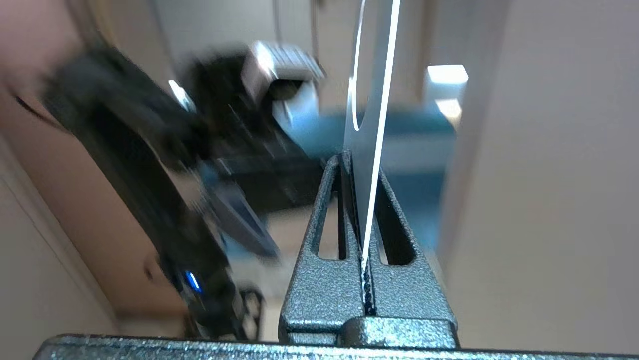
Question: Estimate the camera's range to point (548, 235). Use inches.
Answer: 19.4 in

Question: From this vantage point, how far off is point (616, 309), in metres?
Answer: 0.359 m

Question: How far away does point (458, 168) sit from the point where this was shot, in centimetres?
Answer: 100.5 cm

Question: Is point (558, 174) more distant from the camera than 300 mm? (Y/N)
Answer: Y

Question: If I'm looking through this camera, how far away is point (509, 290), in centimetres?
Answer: 62.3 cm

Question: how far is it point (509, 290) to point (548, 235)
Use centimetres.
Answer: 18.4 cm

